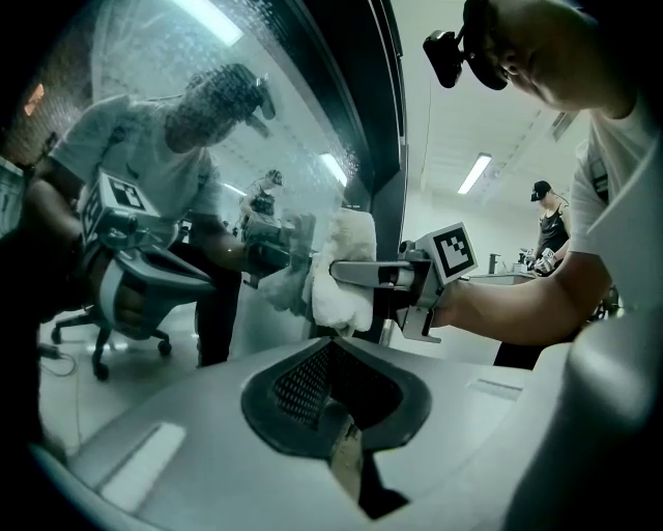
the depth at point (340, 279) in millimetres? 201 millimetres or so.
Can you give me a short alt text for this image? A person wearing a cap and a head-mounted device uses a hand-held gripper to wipe a reflective glass surface in a bright room.
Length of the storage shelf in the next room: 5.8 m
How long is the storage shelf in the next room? The storage shelf in the next room is 5.8 m long.
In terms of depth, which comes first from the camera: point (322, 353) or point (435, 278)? Point (322, 353) is closer.
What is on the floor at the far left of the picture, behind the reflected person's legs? A wheeled chair base
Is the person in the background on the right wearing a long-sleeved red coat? No, that person is wearing a dark sleeveless top.
